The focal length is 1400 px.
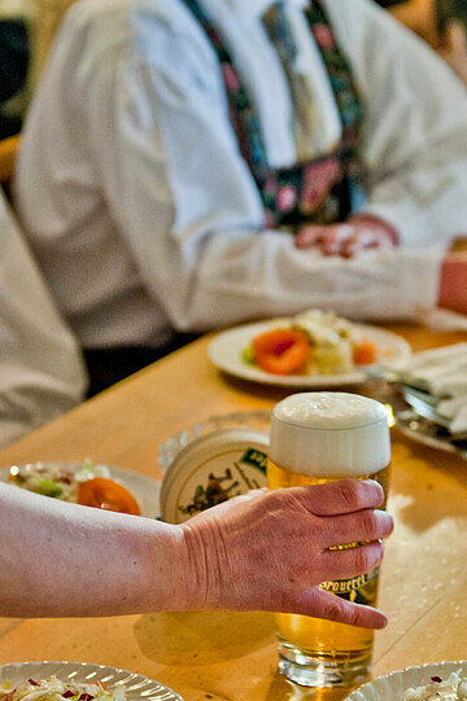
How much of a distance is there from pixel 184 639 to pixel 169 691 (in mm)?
169

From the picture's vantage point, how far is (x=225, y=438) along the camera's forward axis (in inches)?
58.3

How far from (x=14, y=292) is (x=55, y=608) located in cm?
169

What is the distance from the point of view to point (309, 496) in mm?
1210

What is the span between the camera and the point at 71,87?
2866mm

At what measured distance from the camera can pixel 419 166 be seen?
10.5 ft

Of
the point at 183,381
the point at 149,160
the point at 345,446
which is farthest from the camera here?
the point at 149,160

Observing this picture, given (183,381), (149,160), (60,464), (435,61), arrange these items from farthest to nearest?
(435,61), (149,160), (183,381), (60,464)

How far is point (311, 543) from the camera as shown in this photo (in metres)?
1.20

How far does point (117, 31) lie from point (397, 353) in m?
0.96

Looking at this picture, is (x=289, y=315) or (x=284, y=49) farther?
(x=284, y=49)

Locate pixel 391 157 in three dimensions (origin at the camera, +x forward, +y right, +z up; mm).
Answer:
(3271, 365, 446)

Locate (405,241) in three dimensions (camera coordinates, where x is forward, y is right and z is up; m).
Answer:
(2.91, 0.35, 0.22)

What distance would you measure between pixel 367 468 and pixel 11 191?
6.10 feet

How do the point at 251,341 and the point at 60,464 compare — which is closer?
the point at 60,464

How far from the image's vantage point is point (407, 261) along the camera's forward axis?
241 centimetres

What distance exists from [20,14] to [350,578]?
2882mm

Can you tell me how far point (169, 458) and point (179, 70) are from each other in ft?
4.00

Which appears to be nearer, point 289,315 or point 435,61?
point 289,315

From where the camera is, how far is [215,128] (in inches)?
107

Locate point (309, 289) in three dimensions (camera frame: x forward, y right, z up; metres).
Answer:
(2.46, 0.13, 0.11)

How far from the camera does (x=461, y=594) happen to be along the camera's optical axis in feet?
4.87

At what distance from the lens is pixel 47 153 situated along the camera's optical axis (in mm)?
2900
